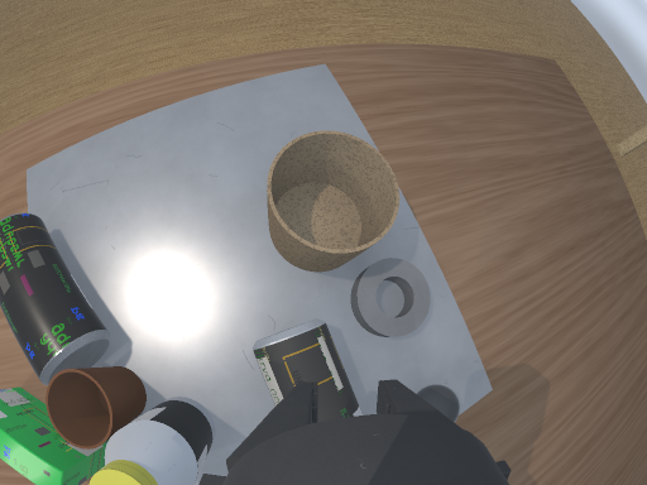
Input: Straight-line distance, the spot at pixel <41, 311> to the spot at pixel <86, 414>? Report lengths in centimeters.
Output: 8.0
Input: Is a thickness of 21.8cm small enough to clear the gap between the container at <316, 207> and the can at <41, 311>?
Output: No.
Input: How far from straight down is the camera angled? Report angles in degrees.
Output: 19
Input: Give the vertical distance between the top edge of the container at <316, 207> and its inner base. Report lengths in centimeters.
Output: 6.9
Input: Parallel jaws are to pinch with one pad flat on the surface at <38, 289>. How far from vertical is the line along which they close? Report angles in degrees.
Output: 32
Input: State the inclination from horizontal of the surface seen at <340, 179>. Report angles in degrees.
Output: 87
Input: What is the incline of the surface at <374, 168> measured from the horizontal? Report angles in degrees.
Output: 88
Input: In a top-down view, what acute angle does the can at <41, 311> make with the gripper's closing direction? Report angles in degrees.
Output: 45
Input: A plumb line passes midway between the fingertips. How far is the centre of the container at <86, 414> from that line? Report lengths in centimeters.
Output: 15.1
